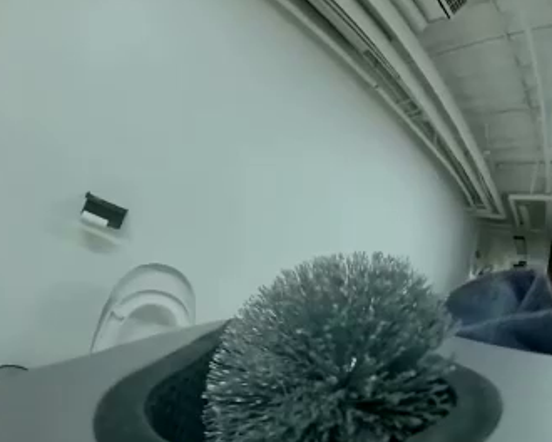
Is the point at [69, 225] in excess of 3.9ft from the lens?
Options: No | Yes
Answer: No
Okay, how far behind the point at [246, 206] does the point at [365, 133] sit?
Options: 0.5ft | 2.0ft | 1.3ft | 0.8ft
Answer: 1.3ft
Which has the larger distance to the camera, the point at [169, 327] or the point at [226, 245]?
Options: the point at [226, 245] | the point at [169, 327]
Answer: the point at [226, 245]
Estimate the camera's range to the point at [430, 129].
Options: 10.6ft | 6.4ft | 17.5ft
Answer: 6.4ft
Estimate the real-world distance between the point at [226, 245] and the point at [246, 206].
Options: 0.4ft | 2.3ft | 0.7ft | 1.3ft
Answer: 0.7ft
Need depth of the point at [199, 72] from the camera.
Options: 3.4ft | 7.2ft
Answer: 3.4ft
